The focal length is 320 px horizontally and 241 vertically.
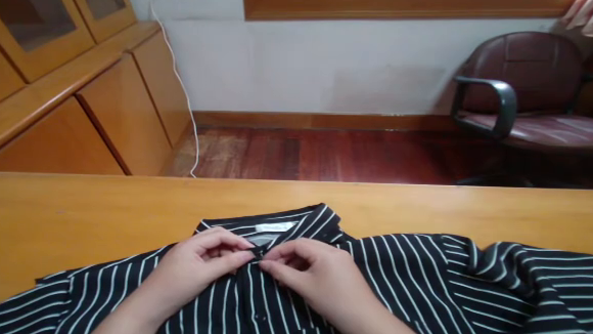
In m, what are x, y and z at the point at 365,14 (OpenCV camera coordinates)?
(0.281, -0.851, 1.402)

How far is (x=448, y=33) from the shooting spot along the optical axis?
149.0cm

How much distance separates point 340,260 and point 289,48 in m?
1.45

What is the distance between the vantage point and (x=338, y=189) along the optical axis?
1.676ft

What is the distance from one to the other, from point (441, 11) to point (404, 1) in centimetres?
17.1

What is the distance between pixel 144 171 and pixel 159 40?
2.353 feet

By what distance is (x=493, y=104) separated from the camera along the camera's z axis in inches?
57.82

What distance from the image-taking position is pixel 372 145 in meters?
1.78

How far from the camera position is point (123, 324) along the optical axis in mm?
266

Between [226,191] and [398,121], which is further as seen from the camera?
[398,121]

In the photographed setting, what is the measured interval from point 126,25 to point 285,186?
4.299 ft

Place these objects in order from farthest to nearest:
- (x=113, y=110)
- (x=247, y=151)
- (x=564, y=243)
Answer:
(x=247, y=151) → (x=113, y=110) → (x=564, y=243)

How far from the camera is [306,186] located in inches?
20.30

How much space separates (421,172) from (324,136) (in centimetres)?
54.8

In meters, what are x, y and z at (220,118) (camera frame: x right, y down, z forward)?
(-0.440, -0.368, 1.802)

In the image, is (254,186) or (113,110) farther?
(113,110)

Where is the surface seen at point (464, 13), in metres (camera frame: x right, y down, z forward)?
(0.691, -0.848, 1.435)

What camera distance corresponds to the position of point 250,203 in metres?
0.47

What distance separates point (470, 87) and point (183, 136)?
4.408 ft

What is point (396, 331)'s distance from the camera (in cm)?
28.2

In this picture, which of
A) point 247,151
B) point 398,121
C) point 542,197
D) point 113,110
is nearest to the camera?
point 542,197

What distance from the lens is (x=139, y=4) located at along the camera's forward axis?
4.305 ft

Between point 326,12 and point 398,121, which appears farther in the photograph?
point 398,121
